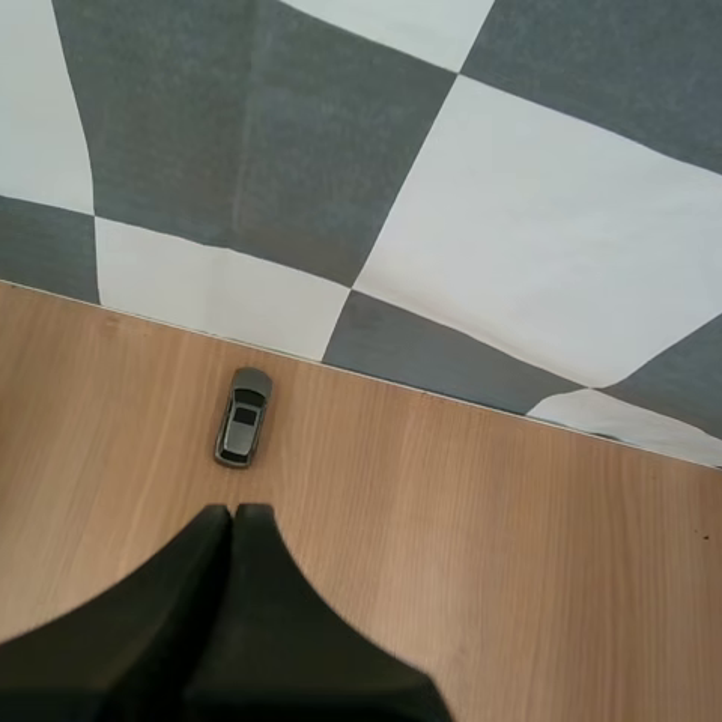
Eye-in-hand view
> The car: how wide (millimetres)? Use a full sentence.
The car has a width of 24 mm.
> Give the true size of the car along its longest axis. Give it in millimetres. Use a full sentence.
At its longest, the car measures roughly 67 mm.
